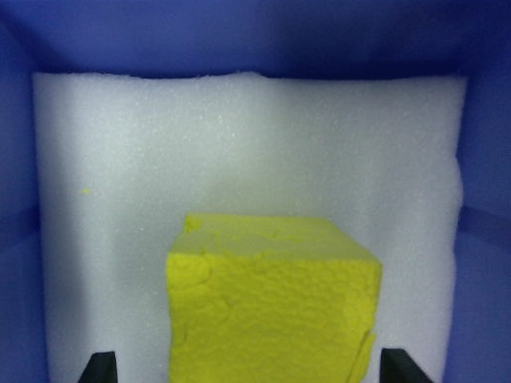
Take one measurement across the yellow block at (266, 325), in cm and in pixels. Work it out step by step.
Actual size ≈ 6.1 cm
Edges: (171, 325), (373, 325)
Size in pixels = 373 - 171 = 202 px
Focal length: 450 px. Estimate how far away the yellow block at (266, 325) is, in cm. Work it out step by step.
Distance = focal length * actual size / size in pixels = 450 * 6.1 / 202 = 13.6 cm
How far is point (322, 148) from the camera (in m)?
0.189
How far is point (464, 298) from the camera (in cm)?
19.0
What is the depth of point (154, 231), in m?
0.197
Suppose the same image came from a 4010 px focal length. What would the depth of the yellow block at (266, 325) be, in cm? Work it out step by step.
Distance = focal length * actual size / size in pixels = 4010 * 6.1 / 202 = 121.1 cm
